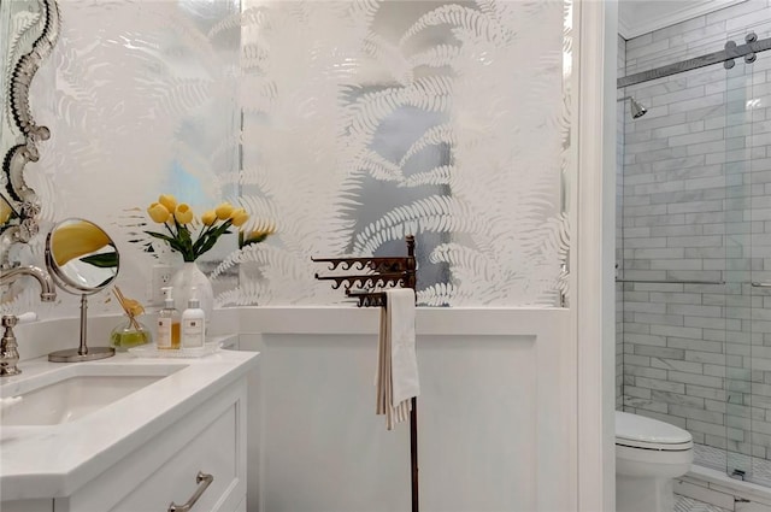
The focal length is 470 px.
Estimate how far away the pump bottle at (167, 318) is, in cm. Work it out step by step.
Edges: (170, 286), (167, 350)
True size ≈ 15.5 cm
Apparent size = √((170 − 167)² + (350 − 286)²) = 64 px
Depth = focal length × true size ÷ apparent size = 470 × 15.5 ÷ 64 = 113.8 cm
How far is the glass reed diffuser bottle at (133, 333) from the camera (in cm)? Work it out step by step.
Edges: (109, 337), (151, 337)
True size ≈ 10.5 cm
Apparent size = 151 − 109 = 42 px
Depth = focal length × true size ÷ apparent size = 470 × 10.5 ÷ 42 = 117.5 cm
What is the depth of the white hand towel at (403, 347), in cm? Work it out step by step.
Edges: (400, 288), (406, 401)
True size ≈ 31.0 cm
Apparent size = √((406 − 400)² + (401 − 288)²) = 113 px
Depth = focal length × true size ÷ apparent size = 470 × 31.0 ÷ 113 = 128.9 cm
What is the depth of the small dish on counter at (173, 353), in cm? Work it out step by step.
Edges: (127, 352), (220, 348)
True size ≈ 22.1 cm
Apparent size = √((220 − 127)² + (352 − 348)²) = 93 px
Depth = focal length × true size ÷ apparent size = 470 × 22.1 ÷ 93 = 111.7 cm
